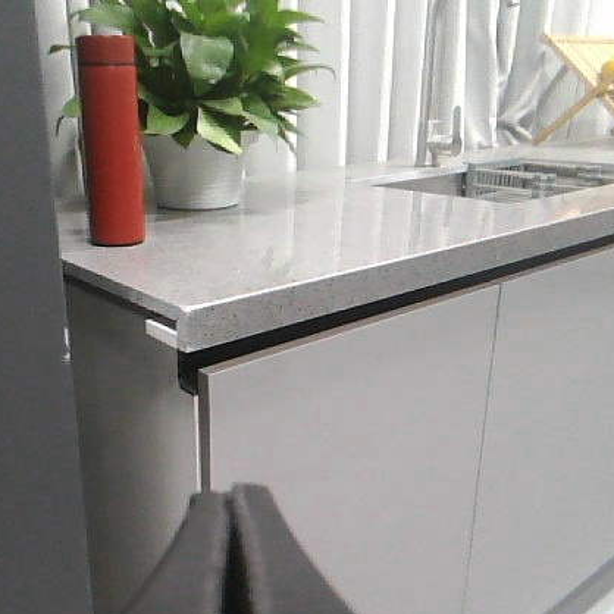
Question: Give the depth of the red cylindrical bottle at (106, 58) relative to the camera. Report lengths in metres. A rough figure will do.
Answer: 0.77 metres

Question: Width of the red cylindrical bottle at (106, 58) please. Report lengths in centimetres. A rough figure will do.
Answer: 7 centimetres

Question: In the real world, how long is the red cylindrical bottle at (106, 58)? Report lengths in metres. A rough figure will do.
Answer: 0.23 metres

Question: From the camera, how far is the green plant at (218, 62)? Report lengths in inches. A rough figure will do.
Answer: 37 inches

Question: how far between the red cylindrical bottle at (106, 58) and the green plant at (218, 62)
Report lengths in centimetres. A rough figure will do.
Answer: 21 centimetres

